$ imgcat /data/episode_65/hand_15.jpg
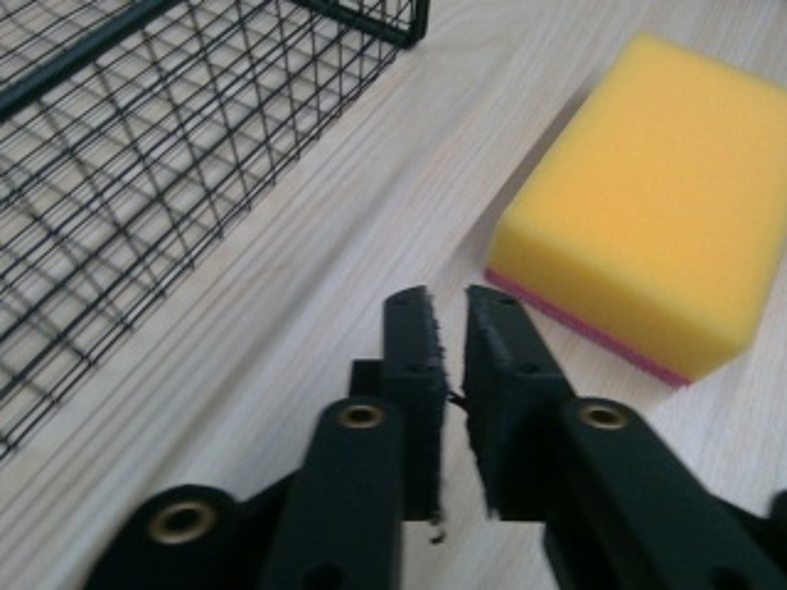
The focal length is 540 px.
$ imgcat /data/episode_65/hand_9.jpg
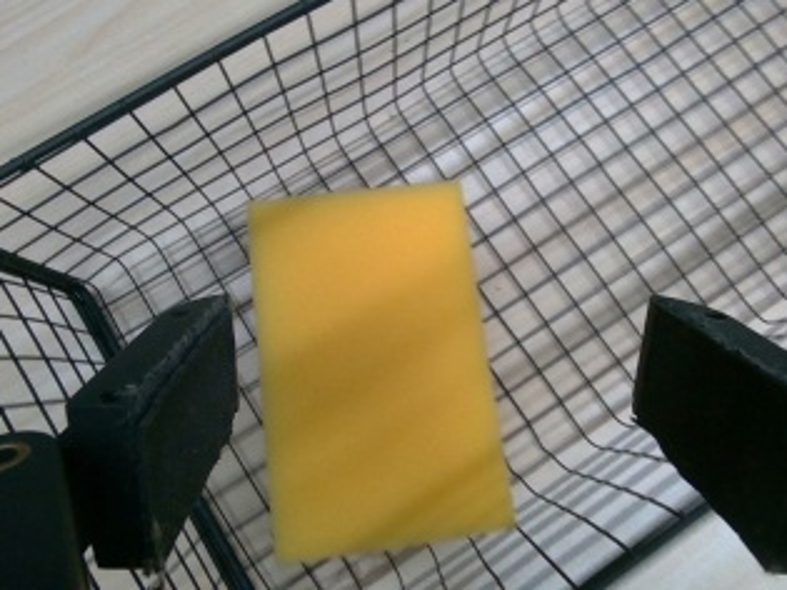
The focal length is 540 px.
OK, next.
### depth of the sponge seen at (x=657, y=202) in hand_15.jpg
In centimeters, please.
15.0 centimeters.

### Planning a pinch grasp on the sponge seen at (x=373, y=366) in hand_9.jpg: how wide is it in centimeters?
6.6 centimeters.

